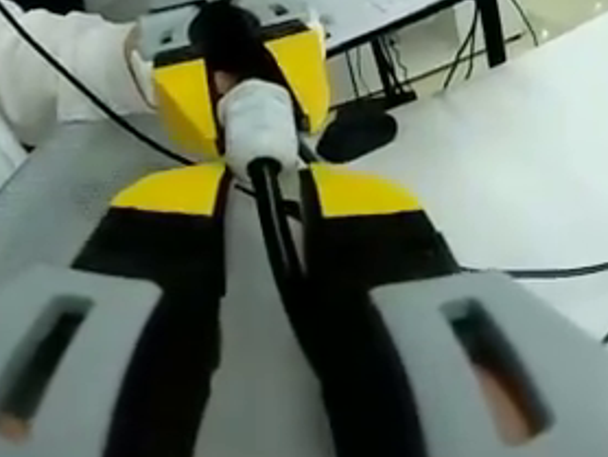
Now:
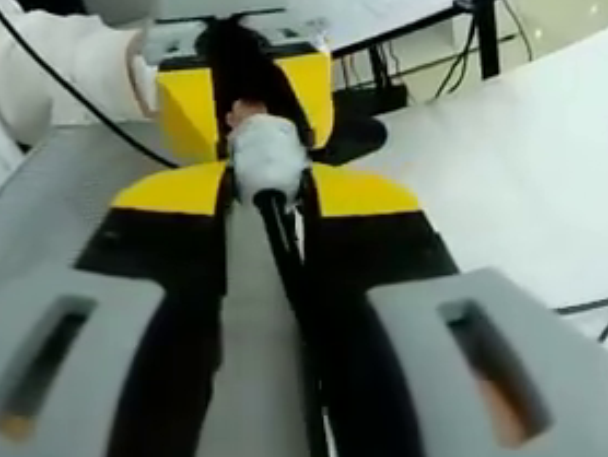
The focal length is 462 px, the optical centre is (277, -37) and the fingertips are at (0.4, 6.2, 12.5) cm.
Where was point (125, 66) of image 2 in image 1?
[124, 61]
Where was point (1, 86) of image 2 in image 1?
[4, 86]
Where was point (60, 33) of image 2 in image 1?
[61, 31]
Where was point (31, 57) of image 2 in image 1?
[35, 51]
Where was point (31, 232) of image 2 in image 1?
[32, 231]
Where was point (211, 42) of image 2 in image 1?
[203, 28]
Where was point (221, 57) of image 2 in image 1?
[214, 44]
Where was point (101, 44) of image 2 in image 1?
[101, 39]
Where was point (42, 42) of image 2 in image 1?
[45, 38]
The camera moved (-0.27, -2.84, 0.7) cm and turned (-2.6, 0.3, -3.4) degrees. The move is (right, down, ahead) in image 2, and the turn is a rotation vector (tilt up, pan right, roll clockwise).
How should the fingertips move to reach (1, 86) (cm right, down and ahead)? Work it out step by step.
In image 1: (4, 86)
Lens distortion: too large to triangulate
Estimated depth ≈ 28.3 cm
Right of the camera ≈ -20.0 cm
Down from the camera ≈ 8.9 cm
Offset = (right, down, depth) - fingertips = (-20.0, 8.9, 28.3) - (0.4, 6.2, 12.5) = (-20.4, 2.7, 15.8) cm
Between the fingers? no
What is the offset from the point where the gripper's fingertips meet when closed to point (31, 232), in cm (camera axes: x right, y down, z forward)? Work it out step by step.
In image 1: (32, 231)
Lens distortion: too large to triangulate
Estimated depth ≈ 20.9 cm
Right of the camera ≈ -14.4 cm
Down from the camera ≈ 15.9 cm
Offset = (right, down, depth) - fingertips = (-14.4, 15.9, 20.9) - (0.4, 6.2, 12.5) = (-14.8, 9.7, 8.4) cm
Between the fingers? no
